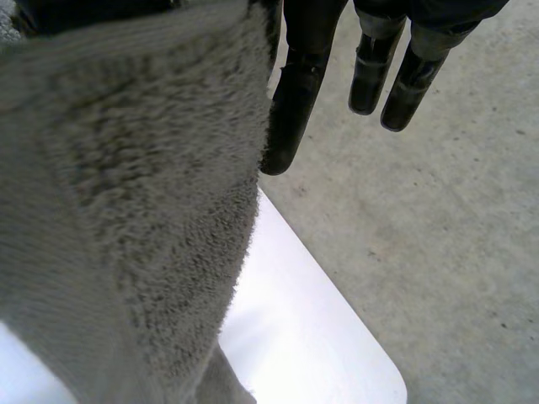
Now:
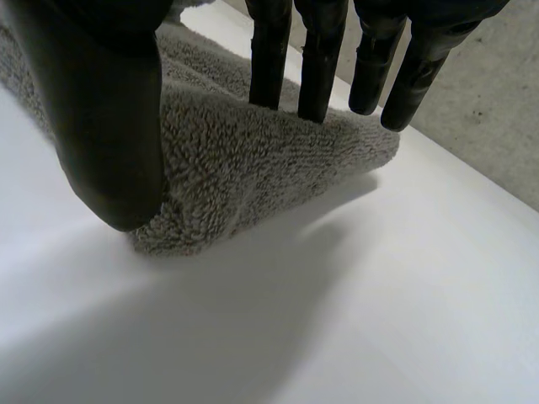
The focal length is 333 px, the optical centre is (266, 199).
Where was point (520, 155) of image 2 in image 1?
[320, 226]
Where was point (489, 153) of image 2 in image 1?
[303, 220]
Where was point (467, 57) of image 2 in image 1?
[301, 147]
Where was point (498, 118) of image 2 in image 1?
[312, 196]
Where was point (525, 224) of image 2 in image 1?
[301, 276]
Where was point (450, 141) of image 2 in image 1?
[281, 204]
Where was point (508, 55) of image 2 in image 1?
[324, 154]
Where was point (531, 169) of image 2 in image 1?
[325, 238]
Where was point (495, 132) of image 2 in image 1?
[309, 206]
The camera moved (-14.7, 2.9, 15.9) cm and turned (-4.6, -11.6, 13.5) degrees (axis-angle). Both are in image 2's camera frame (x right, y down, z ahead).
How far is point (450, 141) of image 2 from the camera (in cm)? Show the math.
Same point in image 1: (281, 204)
Lens distortion: small
Without the rotation = (281, 204) rotated by (4.6, 11.6, -13.5) degrees = (347, 165)
Shift in x = 347 - 450 = -103 px
Pixels from centre = 347 - 266 = 81 px
Depth = (focal length * move right - pixels from centre * move ahead) / shift = (333 * (-14.7) - 81 * 15.9) / (-103) = (-4895.1 - 1287.9) / (-103) = -6183 / (-103) = 60.0 cm
